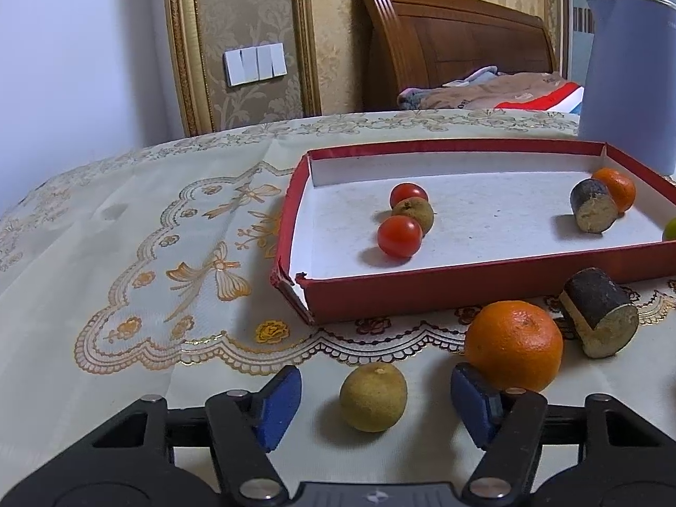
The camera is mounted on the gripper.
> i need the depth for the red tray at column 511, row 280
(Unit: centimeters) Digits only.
19.2
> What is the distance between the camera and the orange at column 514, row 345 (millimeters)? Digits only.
145
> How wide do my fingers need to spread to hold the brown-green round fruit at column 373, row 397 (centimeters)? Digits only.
2.6
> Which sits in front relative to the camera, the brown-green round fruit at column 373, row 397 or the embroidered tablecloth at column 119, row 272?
brown-green round fruit
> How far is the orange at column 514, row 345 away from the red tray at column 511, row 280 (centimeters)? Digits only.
5.6
